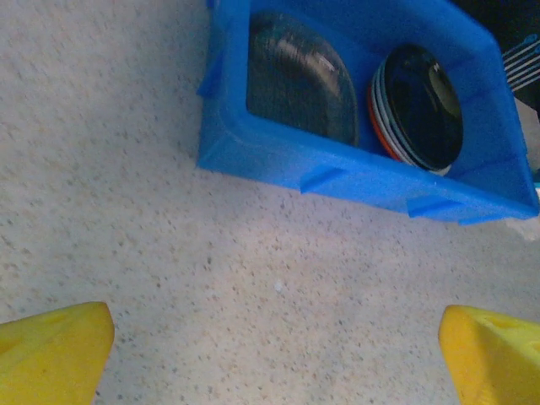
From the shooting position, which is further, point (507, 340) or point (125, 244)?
point (125, 244)

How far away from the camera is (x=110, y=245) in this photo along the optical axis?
218 millimetres

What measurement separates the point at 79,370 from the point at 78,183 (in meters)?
0.170

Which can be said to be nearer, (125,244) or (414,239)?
(125,244)

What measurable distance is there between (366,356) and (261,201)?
17.3 cm

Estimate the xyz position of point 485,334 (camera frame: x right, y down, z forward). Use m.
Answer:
(0.049, 0.030, 0.074)

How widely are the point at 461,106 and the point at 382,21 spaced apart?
0.156m

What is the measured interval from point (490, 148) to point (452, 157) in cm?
4.9

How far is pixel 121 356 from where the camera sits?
0.670 ft

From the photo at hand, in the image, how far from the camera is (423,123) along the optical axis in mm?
392

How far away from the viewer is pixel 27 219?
199 mm

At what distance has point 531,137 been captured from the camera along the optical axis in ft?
2.142

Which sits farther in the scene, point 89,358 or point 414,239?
point 414,239

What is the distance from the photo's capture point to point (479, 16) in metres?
0.501

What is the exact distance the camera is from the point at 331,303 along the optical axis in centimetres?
29.7

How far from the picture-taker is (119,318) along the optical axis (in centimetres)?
21.0

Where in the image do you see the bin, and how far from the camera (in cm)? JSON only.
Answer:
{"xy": [337, 178], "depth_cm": 24.7}

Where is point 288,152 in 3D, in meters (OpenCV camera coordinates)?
(0.011, -0.031, 0.202)

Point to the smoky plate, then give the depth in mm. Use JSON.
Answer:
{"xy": [295, 76], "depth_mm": 318}
